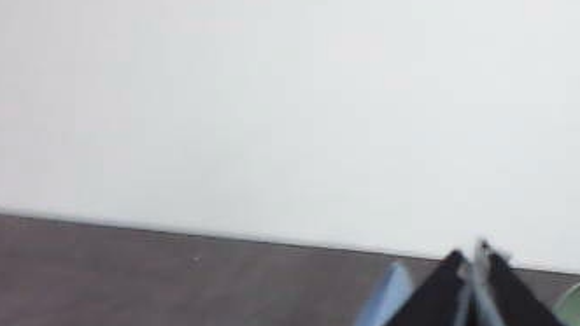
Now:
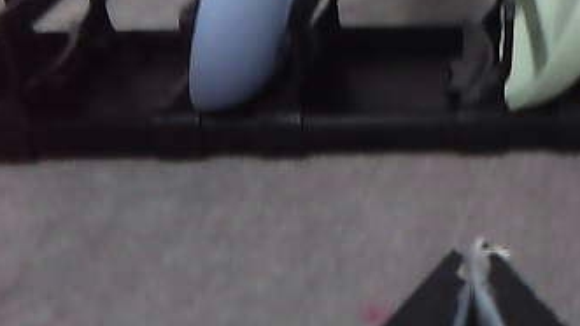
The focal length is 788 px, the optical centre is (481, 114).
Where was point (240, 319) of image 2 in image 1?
out of view
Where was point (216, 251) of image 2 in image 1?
out of view
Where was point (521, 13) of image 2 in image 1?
out of view
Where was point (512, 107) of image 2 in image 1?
out of view
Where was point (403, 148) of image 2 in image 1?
out of view
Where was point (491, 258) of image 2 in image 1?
on the gripper
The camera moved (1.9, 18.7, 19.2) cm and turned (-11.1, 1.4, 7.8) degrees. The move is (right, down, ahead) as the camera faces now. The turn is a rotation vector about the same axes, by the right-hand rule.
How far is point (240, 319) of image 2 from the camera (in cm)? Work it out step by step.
Same point in image 1: out of view, so can't triangulate
Depth by eye ≈ 30.2 cm
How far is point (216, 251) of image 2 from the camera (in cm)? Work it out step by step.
Same point in image 1: out of view, so can't triangulate
Depth by eye ≈ 33.6 cm
